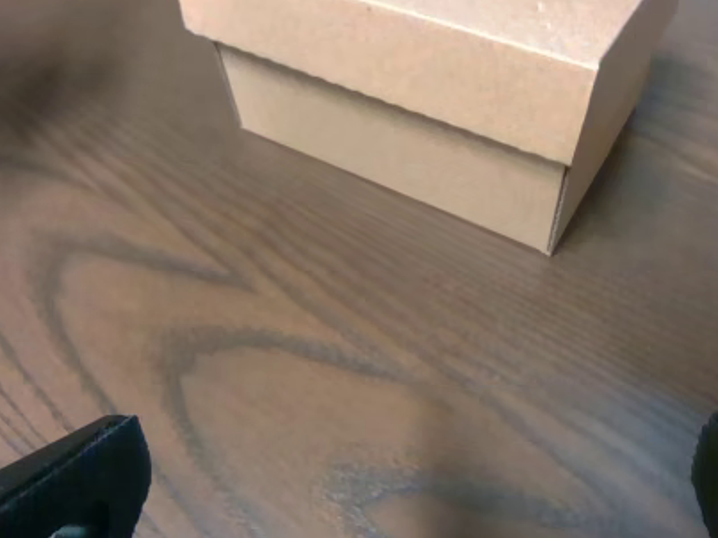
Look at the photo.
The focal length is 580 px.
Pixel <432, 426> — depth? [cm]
21.9 cm

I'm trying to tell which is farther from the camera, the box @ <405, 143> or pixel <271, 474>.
the box @ <405, 143>

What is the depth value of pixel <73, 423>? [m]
0.240 m

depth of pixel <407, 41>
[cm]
21.2 cm

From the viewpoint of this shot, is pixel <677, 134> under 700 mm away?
yes

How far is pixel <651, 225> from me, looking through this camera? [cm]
26.4 cm

